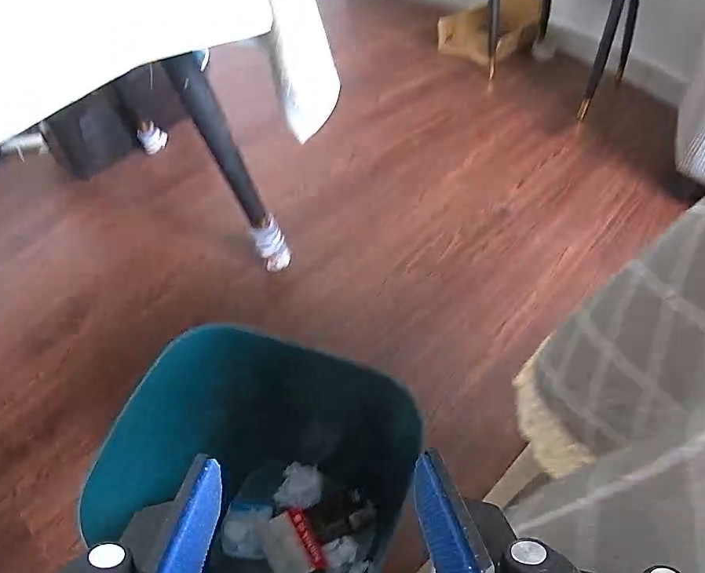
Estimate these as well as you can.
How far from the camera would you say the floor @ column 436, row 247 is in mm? 838
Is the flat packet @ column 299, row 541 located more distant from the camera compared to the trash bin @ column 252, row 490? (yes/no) No.
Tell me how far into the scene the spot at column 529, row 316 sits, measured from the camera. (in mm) 740
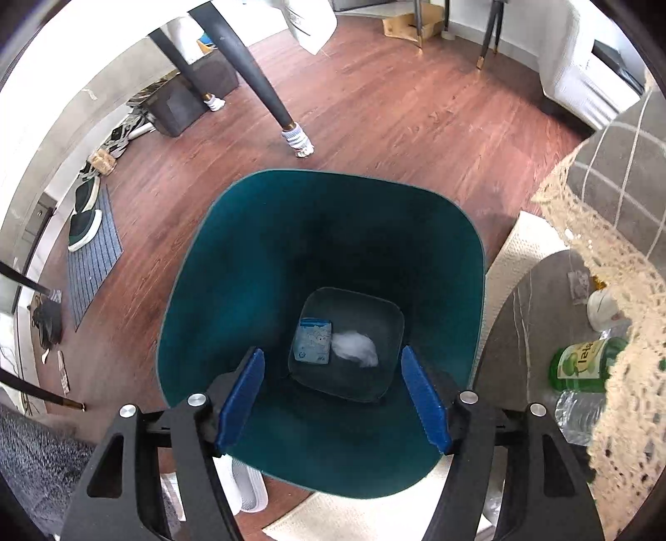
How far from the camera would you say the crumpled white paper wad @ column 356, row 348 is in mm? 399
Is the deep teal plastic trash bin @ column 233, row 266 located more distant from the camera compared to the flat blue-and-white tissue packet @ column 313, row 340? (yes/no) No.
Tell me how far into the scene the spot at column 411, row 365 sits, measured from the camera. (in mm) 100
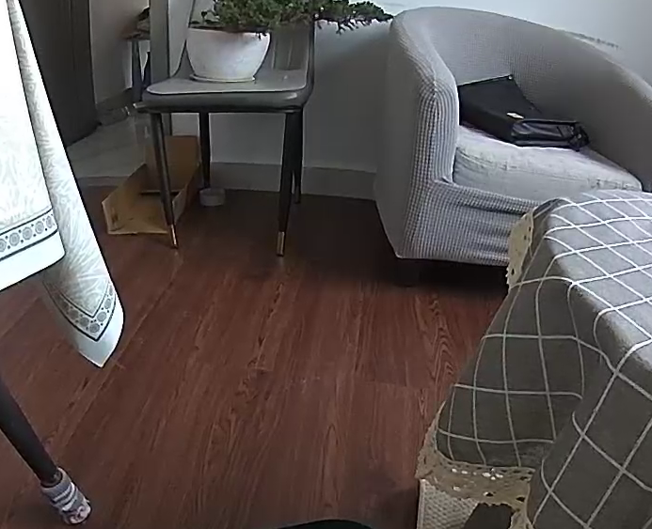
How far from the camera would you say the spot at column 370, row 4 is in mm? 1527
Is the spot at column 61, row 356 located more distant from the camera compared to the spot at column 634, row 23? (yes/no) No.
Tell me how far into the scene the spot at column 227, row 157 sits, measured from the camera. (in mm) 1918
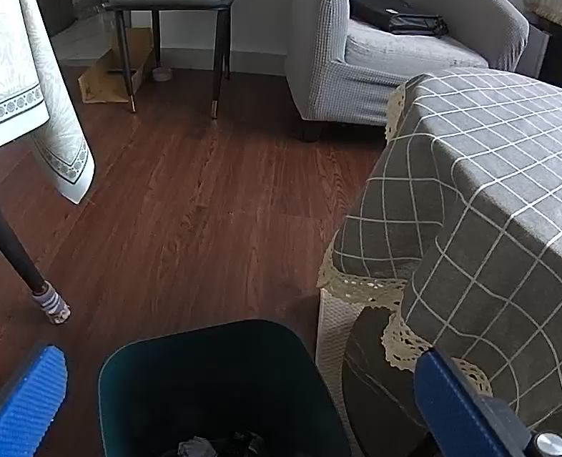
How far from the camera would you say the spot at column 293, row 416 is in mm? 519
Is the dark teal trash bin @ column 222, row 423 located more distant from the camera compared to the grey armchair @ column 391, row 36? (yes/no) No.
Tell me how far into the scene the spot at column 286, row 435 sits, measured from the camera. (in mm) 559
